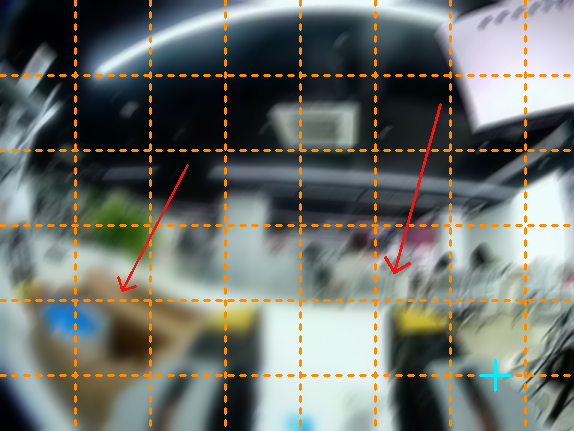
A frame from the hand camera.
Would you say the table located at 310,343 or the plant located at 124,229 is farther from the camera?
The plant.
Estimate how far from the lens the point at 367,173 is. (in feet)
13.1ft.
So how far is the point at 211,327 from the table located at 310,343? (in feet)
1.8ft.
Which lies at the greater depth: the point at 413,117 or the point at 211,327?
The point at 413,117.
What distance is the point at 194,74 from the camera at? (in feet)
7.2ft.
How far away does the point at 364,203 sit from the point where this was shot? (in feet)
15.9ft.
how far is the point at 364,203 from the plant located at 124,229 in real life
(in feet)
15.5ft.
